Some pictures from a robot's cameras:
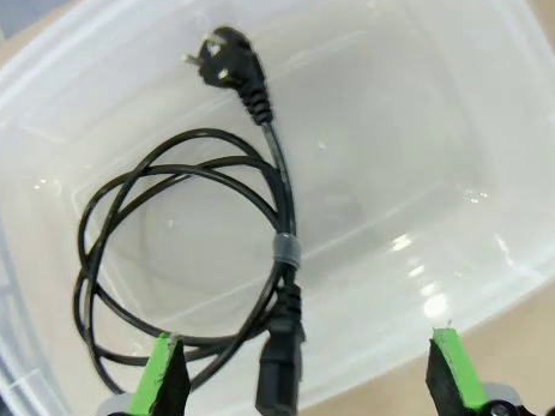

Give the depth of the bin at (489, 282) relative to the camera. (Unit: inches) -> 7.1 inches
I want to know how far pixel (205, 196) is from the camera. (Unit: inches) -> 11.3 inches
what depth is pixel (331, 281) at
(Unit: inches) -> 11.1 inches
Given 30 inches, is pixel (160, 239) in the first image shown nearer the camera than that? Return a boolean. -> true
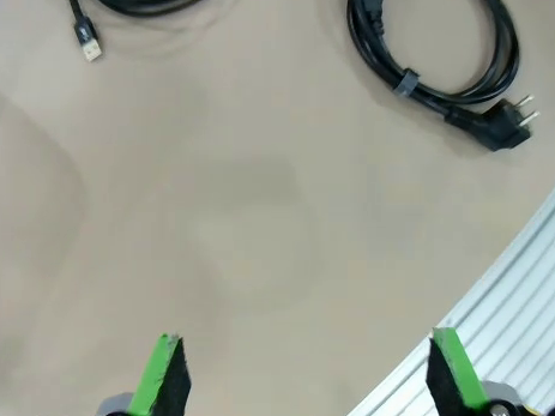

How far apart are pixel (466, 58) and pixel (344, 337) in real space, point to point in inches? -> 9.7 inches
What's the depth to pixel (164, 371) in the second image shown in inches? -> 4.6 inches
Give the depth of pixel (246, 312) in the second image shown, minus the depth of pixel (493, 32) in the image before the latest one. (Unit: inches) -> 4.9 inches
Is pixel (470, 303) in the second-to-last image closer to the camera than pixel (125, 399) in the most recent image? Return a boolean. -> false
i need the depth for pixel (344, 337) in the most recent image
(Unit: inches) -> 12.3 inches
